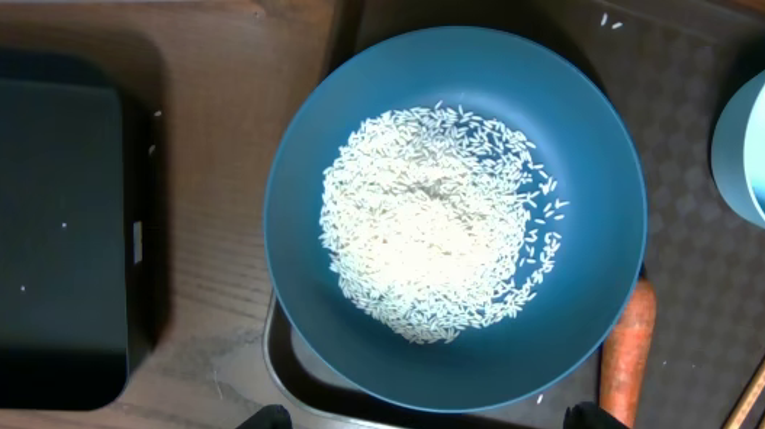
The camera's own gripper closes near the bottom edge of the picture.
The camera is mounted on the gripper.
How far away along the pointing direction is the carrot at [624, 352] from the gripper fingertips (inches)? In the gripper's forward direction, the gap from the tips to the carrot at [624, 352] measures 6.6 inches.
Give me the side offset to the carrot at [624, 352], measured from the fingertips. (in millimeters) The arm's lateral step to align the jaws with the carrot at [624, 352] is 121 millimeters right.
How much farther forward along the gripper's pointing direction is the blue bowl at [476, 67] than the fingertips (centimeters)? The approach-axis offset between the TCP and the blue bowl at [476, 67] is 20.8 centimeters.
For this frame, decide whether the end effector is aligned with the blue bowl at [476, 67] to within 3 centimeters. Nope
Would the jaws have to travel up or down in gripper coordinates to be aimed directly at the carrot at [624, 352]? In the end effector's frame, pointing straight at the carrot at [624, 352] requires the gripper to move down.
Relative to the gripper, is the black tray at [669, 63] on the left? Nope
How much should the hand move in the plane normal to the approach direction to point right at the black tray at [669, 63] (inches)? The alignment correction needed for the black tray at [669, 63] in the gripper's own frame is 5.8 inches right and 2.2 inches up.
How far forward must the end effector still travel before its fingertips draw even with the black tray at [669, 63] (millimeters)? The black tray at [669, 63] lies ahead of the gripper tips, along the gripper axis, by 242 millimeters.
